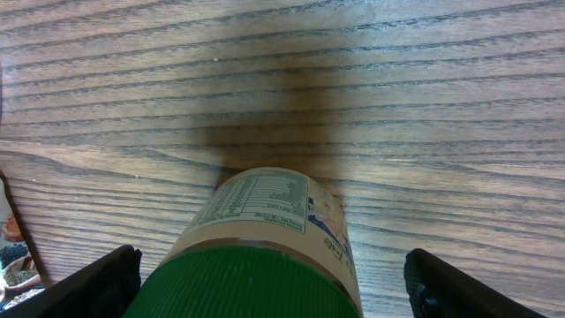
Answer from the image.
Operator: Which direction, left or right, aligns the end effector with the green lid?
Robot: left
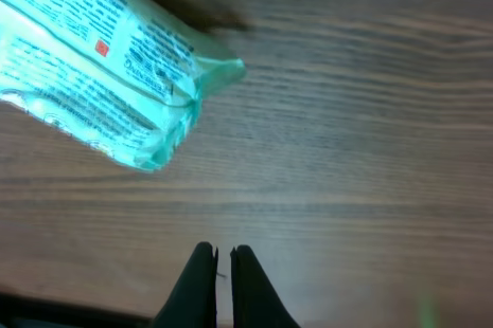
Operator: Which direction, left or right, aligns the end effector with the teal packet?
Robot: left
